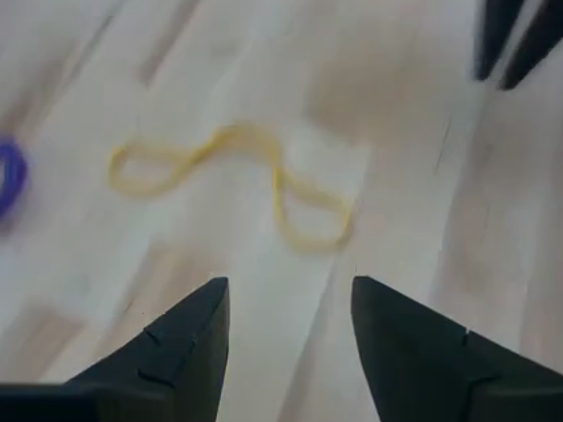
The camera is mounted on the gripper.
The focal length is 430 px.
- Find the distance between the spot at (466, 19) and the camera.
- 266 mm.
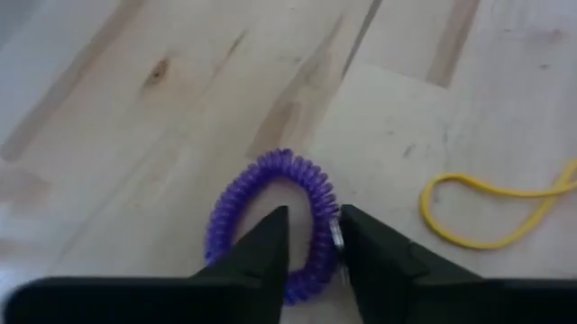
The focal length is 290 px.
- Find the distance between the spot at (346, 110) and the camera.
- 119 mm.
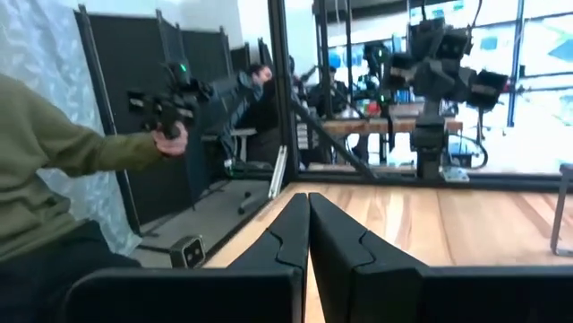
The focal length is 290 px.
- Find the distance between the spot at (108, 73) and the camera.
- 2201 mm.
